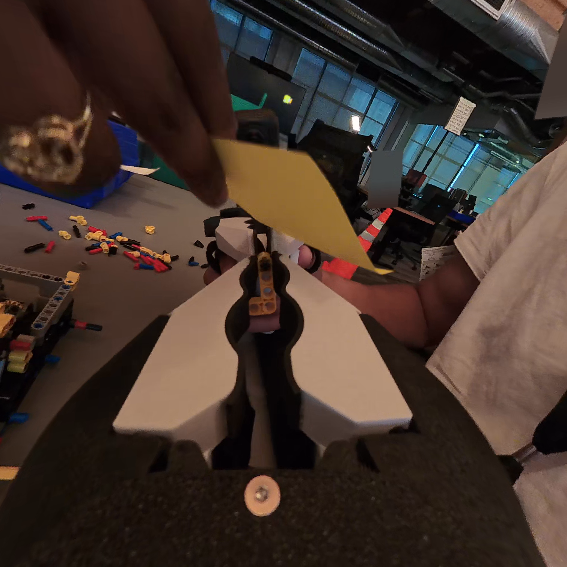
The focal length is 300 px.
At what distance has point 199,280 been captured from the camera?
1.293 feet

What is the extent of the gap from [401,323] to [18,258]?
43.9 centimetres

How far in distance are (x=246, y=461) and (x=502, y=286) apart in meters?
0.278

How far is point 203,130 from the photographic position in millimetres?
99

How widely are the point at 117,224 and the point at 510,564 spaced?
497 millimetres

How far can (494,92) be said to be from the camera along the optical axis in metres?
5.128

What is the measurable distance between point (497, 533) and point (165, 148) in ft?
0.388

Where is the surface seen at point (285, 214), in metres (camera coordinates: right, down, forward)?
(0.000, -0.026, 0.115)

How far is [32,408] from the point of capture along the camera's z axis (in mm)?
182

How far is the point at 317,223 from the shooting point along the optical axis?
0.105 m

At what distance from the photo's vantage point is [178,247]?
0.454m

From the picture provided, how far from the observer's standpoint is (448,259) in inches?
16.24

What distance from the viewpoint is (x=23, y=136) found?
2.29 inches

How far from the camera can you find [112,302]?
0.292 meters

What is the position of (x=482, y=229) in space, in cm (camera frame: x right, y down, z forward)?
(22.6, -6.1, 36.0)

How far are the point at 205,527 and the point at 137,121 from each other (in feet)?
0.314

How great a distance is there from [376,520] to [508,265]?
327 millimetres

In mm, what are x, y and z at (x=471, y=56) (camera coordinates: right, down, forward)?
(2944, -3598, 4972)
